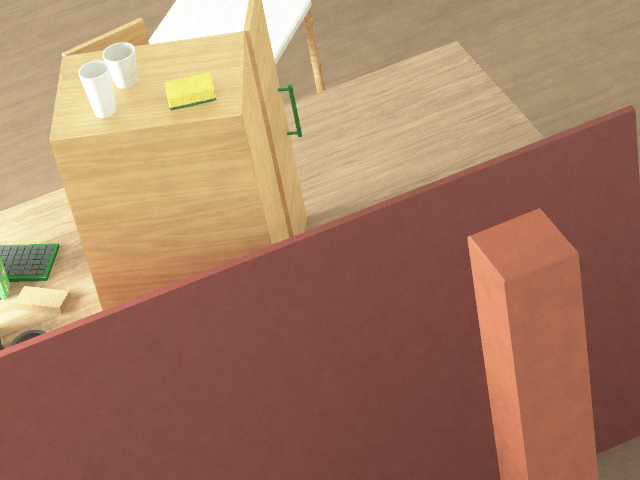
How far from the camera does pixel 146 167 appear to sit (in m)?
3.978

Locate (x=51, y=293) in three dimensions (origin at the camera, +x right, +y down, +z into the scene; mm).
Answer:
(-658, 131, 4623)

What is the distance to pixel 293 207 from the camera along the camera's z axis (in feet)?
14.895

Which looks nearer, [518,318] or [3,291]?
[518,318]

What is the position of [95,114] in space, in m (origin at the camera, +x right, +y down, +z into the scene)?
(-0.473, -0.264, 3.971)

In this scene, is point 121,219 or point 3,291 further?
point 3,291

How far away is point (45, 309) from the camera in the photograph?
4599 millimetres

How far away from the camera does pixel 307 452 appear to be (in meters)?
4.444

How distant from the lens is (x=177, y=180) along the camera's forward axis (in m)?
4.002

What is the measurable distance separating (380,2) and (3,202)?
152.0cm

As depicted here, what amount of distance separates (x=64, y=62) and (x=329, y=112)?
3.543ft

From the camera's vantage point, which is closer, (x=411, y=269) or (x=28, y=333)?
(x=411, y=269)

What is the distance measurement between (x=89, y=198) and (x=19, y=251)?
80.3 cm

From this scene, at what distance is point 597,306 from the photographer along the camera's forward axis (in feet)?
14.917

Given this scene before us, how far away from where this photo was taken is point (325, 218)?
471.6 centimetres

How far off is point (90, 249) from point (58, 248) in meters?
0.679

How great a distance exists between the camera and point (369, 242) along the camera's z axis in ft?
13.597
